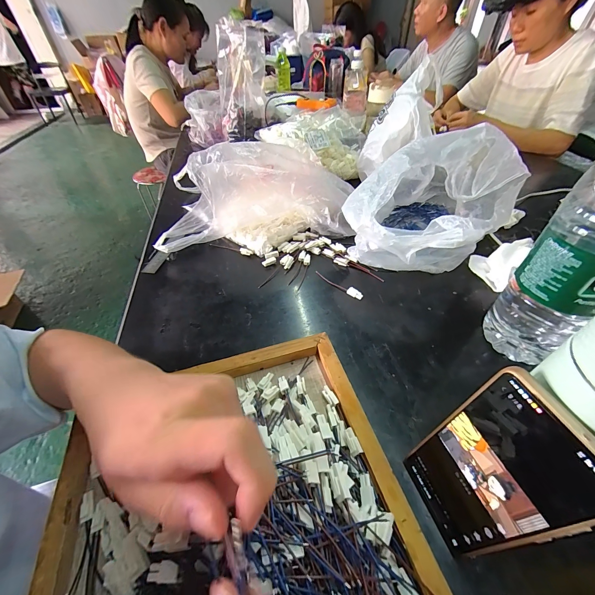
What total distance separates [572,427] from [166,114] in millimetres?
1937

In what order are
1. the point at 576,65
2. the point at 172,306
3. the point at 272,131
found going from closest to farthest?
the point at 172,306 → the point at 272,131 → the point at 576,65

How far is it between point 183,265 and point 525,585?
1.966 ft

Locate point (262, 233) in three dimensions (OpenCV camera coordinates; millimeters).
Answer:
(-69, -127, 561)

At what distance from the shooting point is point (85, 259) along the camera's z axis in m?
2.210

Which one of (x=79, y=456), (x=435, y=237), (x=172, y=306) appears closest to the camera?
(x=79, y=456)

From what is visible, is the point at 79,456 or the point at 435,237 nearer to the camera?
the point at 79,456

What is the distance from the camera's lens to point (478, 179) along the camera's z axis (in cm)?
54.1

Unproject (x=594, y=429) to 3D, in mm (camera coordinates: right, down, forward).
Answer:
(161, 72, 153)

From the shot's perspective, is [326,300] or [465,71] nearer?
[326,300]

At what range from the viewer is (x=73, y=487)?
26.3 centimetres

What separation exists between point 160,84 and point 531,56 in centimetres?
162.6

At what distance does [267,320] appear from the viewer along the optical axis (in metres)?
0.433

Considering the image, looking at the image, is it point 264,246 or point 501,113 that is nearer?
point 264,246

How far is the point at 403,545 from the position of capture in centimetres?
22.7

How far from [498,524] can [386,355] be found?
204 mm

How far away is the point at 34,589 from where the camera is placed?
213mm

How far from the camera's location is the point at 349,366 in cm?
37.2

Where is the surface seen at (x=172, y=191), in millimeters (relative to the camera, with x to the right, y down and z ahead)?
(-335, -286, 756)

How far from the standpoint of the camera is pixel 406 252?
1.429ft

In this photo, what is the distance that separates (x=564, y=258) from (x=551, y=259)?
1.2 centimetres

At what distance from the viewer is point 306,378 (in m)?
0.353

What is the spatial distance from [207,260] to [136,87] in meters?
1.589
